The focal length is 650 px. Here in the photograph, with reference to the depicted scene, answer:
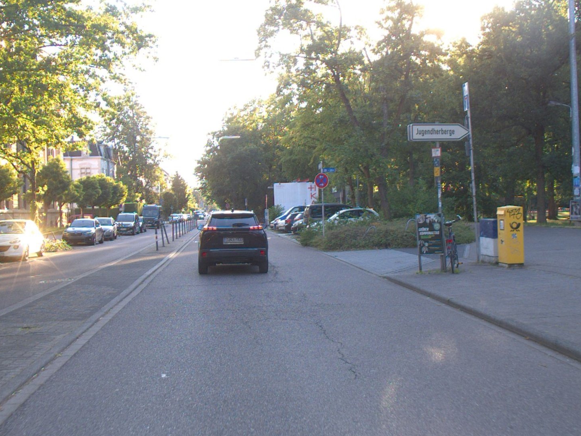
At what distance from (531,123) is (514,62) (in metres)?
3.24

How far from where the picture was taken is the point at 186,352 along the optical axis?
7.13 meters

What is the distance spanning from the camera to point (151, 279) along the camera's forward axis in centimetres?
1510

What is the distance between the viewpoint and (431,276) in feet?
44.5

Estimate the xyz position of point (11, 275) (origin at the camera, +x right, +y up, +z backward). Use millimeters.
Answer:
(-7870, -1526, -18146)

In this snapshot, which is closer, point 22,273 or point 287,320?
point 287,320

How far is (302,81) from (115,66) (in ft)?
32.4

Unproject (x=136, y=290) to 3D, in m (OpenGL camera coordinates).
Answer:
(-3.12, -1.40, -13.11)

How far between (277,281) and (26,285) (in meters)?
5.71

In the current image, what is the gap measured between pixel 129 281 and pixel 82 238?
899 inches

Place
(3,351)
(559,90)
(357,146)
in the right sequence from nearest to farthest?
(3,351) < (357,146) < (559,90)

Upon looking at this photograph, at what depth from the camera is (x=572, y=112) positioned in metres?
29.2

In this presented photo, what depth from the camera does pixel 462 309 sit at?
1005 cm

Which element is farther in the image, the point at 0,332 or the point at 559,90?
the point at 559,90

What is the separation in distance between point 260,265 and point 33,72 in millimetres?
8109

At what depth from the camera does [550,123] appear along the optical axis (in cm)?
3167

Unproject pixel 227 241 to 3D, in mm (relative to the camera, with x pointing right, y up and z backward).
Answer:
(-1486, -534, -15403)

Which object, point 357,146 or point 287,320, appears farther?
point 357,146

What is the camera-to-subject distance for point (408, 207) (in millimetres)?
28985

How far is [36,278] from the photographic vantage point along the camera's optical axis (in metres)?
16.5

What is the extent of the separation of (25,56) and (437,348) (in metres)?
13.9

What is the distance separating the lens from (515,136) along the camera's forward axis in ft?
114

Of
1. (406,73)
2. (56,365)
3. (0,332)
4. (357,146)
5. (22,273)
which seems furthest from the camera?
(357,146)
